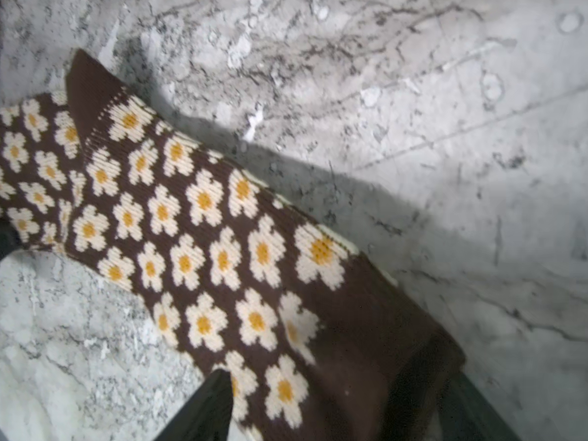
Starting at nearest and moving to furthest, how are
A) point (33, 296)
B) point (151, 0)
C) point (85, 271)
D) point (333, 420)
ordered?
point (333, 420) → point (151, 0) → point (85, 271) → point (33, 296)

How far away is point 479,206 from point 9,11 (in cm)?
34.9

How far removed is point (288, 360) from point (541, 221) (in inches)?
3.46

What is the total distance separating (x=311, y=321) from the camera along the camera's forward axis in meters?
0.111

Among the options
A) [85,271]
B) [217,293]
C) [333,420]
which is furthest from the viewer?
[85,271]

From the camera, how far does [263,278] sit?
123mm

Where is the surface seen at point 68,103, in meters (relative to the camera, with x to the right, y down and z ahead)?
(-0.109, -0.054, 0.177)

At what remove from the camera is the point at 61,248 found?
0.668 ft

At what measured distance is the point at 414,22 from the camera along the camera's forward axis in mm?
96

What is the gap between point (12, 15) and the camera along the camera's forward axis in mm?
267

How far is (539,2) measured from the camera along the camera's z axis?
77 mm

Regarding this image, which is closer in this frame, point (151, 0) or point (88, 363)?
point (151, 0)

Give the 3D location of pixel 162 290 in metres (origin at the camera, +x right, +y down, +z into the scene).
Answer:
(-0.056, 0.028, 0.156)

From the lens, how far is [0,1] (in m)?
0.279

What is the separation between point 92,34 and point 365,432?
0.764 feet

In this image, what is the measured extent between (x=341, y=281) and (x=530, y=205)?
0.057 m

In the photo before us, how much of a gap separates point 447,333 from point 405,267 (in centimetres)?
2.1

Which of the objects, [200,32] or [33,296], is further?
[33,296]

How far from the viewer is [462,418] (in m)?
0.078

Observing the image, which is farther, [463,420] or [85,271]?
[85,271]

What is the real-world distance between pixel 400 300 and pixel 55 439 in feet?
0.816

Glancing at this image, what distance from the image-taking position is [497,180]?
0.278 ft

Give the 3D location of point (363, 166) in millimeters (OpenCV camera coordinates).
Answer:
(24, -17, 108)
